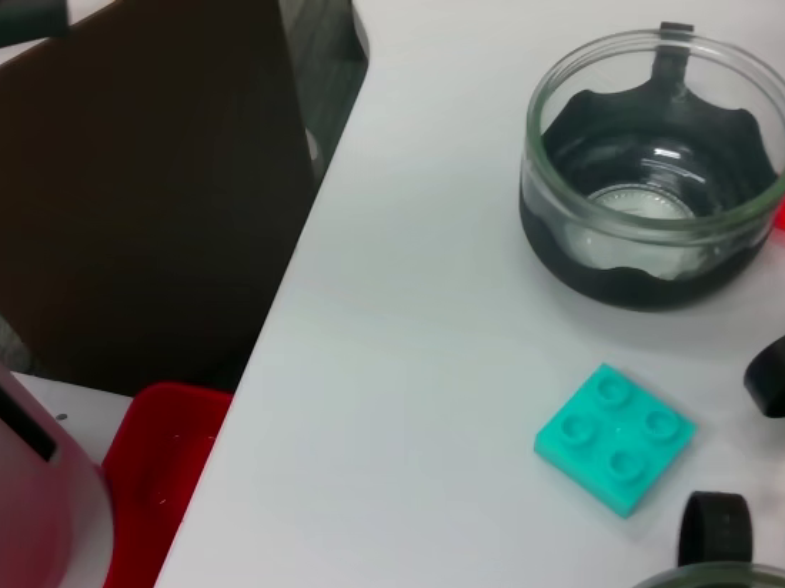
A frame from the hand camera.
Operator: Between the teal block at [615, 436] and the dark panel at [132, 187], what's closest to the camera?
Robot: the teal block
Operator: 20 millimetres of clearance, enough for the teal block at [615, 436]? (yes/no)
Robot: no
